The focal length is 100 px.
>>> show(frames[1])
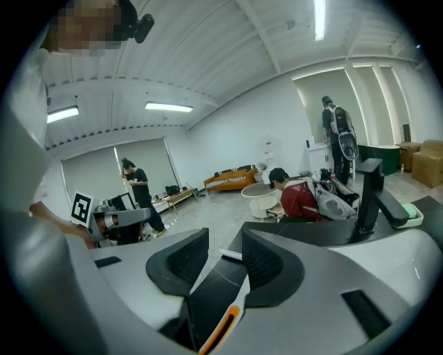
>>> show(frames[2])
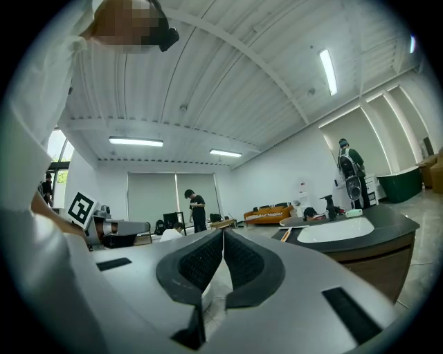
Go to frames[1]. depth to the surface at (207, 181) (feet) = 11.9
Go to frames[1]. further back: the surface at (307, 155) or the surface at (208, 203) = surface at (208, 203)
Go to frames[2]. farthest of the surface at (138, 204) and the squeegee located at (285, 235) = surface at (138, 204)
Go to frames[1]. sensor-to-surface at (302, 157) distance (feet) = 7.1
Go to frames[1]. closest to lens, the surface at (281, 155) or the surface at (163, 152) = surface at (281, 155)
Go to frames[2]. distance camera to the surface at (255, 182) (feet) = 14.1
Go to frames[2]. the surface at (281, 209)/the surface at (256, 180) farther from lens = surface at (256, 180)
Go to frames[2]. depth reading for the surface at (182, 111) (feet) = 5.9
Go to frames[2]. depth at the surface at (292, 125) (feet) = 9.0
